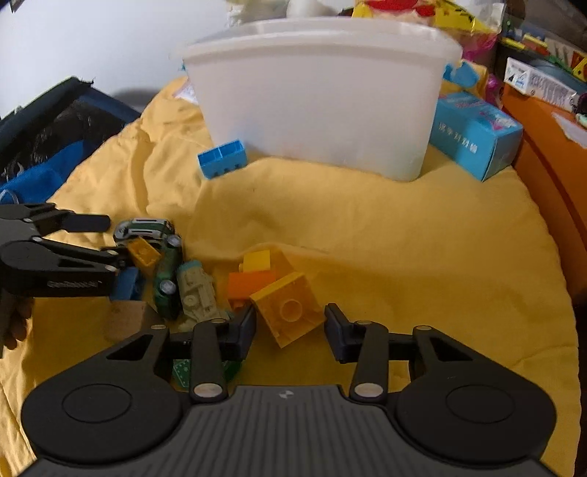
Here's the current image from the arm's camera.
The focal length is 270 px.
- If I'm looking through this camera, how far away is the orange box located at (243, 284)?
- The camera is 6.6 inches from the orange box located at (243, 284).
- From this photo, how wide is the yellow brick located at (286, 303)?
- Around 1.0 inches, I'd say.
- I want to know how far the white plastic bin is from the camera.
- About 7.6 inches from the camera.
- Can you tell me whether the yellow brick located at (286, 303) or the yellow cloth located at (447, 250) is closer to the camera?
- That would be the yellow brick.
